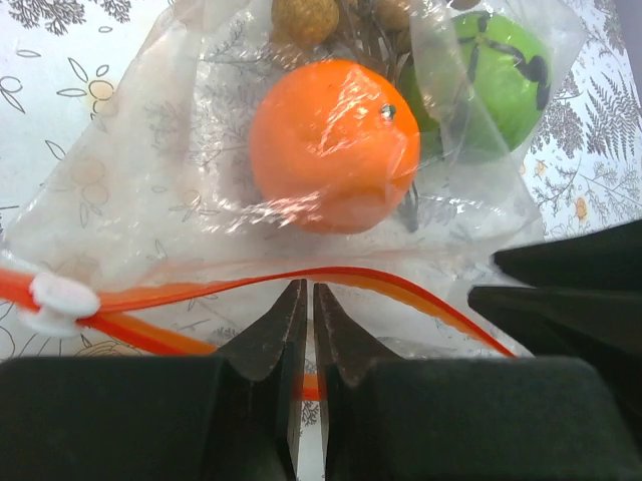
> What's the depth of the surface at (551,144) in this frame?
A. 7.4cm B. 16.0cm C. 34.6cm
C. 34.6cm
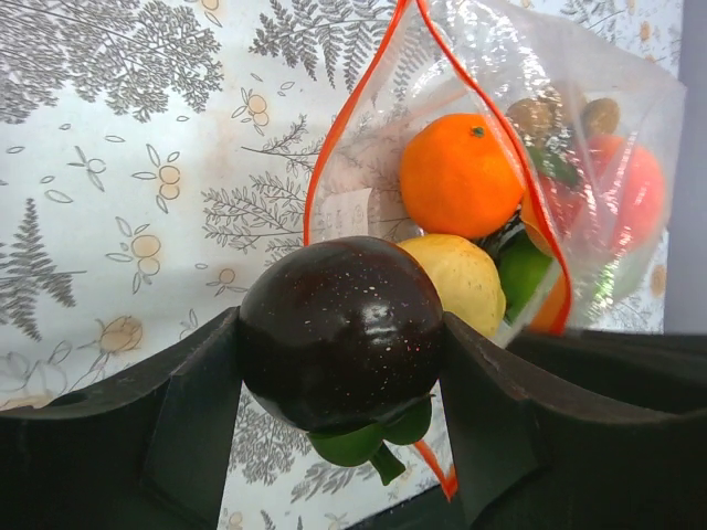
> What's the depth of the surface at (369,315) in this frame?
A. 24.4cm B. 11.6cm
B. 11.6cm
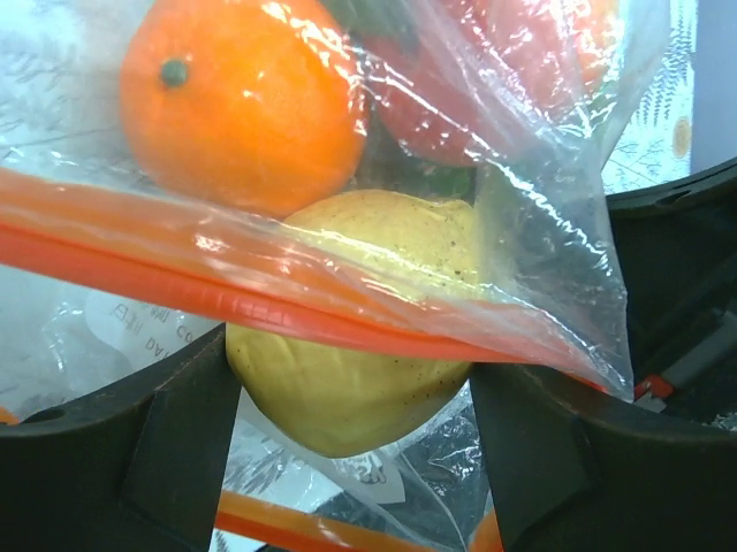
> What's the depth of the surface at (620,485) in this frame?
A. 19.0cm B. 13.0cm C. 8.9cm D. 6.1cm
D. 6.1cm
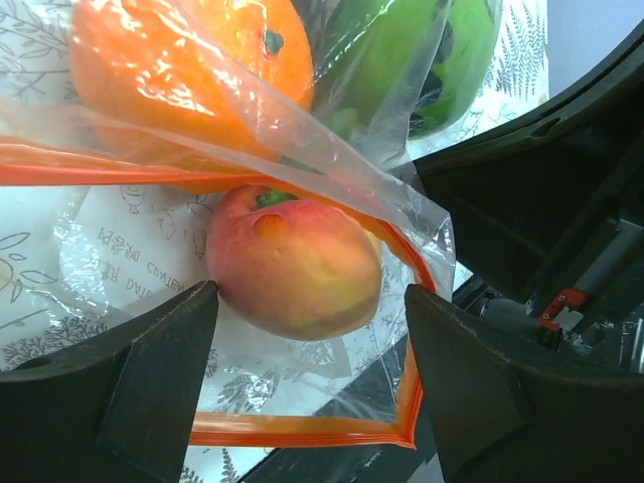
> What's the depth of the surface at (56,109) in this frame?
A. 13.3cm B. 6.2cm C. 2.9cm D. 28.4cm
A. 13.3cm
